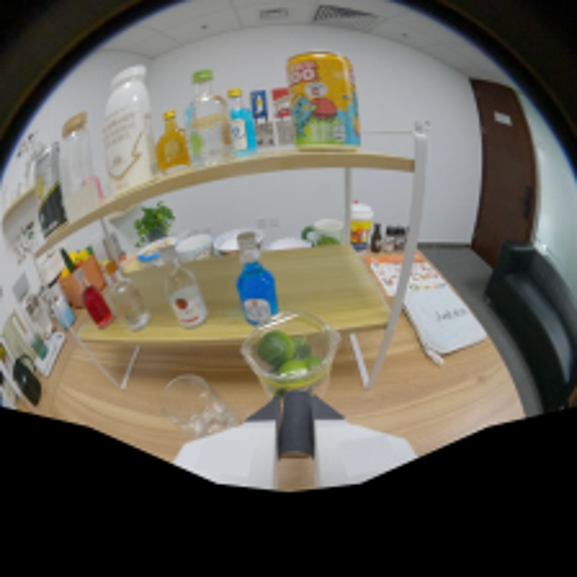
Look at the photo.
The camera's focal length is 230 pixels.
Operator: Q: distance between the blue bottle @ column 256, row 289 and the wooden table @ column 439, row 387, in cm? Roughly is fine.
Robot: Just about 35 centimeters.
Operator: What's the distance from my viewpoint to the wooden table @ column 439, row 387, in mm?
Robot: Estimated at 298 millimeters.
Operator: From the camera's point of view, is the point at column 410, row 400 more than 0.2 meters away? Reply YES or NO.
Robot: YES
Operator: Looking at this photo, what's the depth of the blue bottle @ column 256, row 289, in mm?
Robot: About 216 millimeters.
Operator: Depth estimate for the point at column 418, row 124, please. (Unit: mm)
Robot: Looks like 1395 millimeters.
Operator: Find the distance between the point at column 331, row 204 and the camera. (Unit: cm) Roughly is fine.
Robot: Roughly 194 centimeters from the viewpoint.
